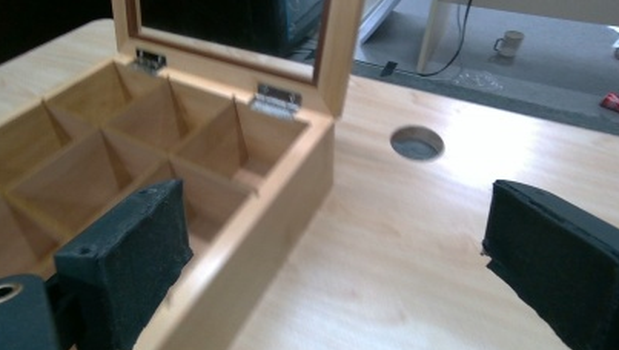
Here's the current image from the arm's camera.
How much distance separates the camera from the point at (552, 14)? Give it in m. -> ~1.203m
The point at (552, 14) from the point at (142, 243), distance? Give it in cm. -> ~157.6cm
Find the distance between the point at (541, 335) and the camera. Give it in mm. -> ~202mm
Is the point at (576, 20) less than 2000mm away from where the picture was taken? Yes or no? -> yes
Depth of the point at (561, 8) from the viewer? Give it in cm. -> ~118.0cm
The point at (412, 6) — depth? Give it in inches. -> ~80.9in
